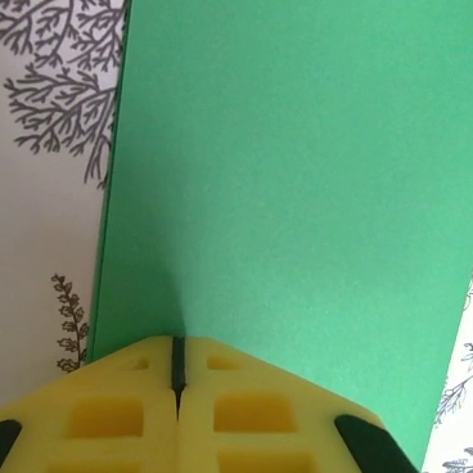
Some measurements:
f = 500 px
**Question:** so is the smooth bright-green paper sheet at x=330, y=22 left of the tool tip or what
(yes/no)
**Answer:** No

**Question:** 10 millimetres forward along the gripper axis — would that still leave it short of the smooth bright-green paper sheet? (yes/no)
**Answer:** Yes

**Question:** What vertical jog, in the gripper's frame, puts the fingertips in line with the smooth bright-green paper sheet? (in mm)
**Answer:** Up 58 millimetres

